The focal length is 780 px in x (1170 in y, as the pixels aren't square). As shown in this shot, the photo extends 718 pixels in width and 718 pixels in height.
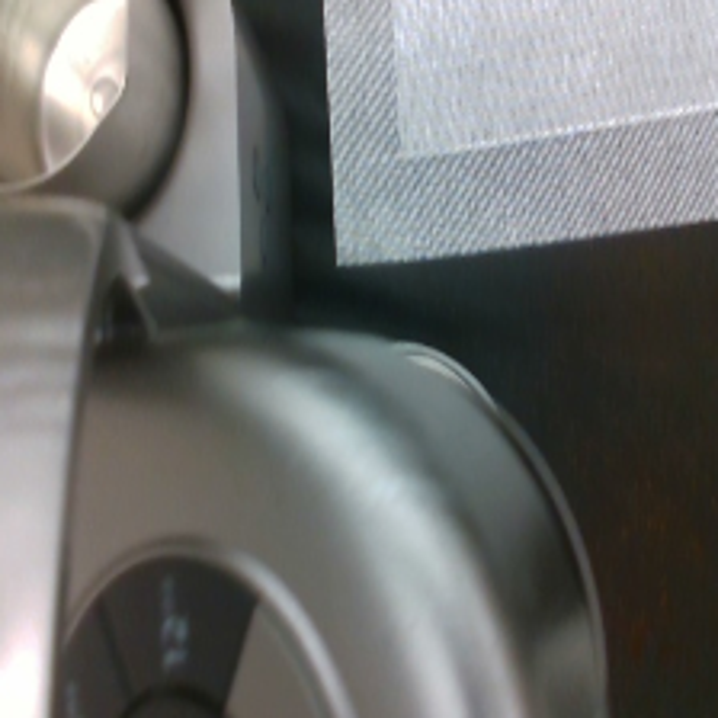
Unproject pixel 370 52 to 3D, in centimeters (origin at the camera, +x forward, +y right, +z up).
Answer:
(46.8, 0.0, 12.2)

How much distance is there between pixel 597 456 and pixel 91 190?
0.925ft

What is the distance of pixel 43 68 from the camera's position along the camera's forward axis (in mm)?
390

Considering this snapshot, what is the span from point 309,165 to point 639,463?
0.220 m

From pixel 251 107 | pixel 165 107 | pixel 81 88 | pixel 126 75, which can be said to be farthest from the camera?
pixel 81 88

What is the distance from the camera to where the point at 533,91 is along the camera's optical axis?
0.458 m

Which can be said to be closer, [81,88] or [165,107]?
[165,107]

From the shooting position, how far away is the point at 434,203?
45.9 centimetres

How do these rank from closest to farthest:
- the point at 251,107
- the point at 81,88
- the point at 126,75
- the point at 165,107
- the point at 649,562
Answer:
the point at 126,75 < the point at 165,107 < the point at 251,107 < the point at 81,88 < the point at 649,562

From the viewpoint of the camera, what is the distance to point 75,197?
30.9 centimetres

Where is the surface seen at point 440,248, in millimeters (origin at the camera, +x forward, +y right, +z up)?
(457, 41, 43)

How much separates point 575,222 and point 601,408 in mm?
72

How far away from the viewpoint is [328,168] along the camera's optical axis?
1.525 ft

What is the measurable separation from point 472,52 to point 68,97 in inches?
8.76

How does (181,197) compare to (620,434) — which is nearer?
(181,197)

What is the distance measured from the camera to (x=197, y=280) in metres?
0.322

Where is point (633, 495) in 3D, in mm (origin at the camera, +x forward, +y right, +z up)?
(439, 146, -50)

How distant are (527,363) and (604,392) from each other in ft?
0.143

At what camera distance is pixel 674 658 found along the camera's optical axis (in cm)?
43.3

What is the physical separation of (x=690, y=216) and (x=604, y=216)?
47 millimetres

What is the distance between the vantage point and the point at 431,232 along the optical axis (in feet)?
1.502

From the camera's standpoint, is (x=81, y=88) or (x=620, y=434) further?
(x=620, y=434)

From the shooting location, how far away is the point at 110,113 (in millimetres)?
288
